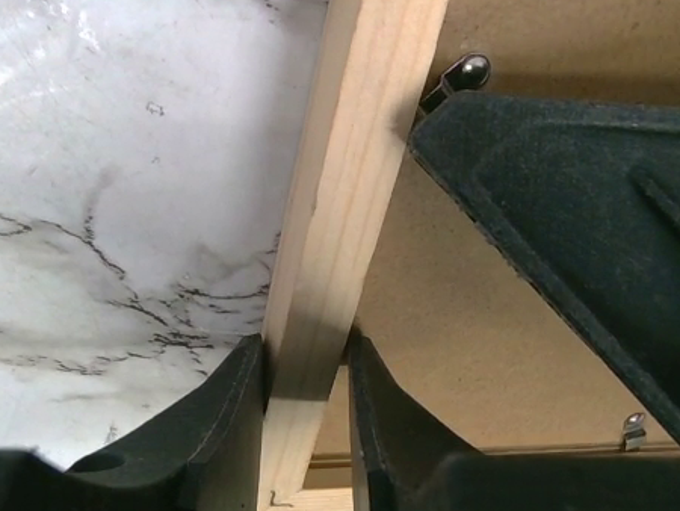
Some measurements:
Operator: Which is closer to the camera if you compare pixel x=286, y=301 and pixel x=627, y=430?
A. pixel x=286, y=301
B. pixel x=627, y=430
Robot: A
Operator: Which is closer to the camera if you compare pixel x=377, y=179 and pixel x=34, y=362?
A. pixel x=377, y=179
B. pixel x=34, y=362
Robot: A
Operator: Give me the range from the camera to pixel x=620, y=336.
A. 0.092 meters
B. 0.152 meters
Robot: A
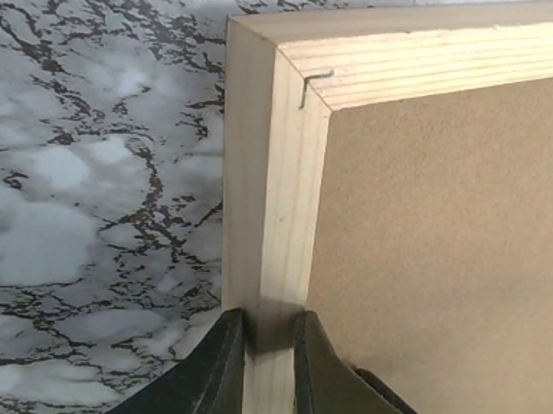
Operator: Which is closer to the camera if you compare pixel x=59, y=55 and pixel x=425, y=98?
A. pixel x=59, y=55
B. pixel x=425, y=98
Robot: A
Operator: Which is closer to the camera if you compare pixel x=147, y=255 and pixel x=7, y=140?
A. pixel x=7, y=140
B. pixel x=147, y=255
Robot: A
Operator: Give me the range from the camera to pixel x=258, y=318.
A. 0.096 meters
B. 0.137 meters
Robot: B
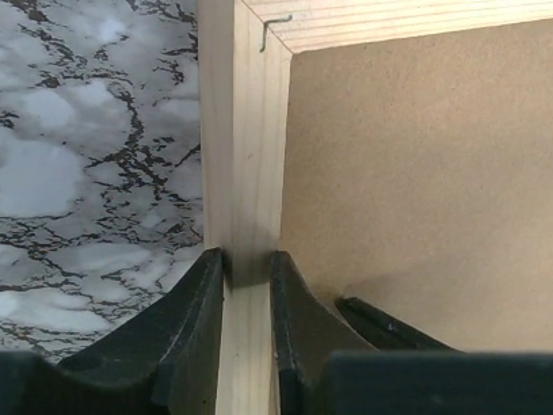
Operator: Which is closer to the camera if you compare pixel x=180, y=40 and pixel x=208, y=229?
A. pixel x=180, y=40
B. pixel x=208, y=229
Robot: A
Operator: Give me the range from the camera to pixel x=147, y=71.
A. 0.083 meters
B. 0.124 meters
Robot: B
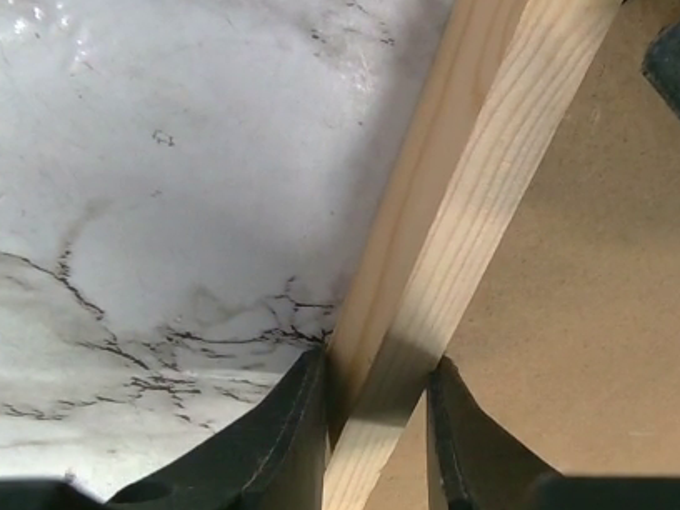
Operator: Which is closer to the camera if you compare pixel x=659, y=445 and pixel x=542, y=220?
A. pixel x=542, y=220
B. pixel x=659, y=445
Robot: A
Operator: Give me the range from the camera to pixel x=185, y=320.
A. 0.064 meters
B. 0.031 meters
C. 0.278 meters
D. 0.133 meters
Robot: D
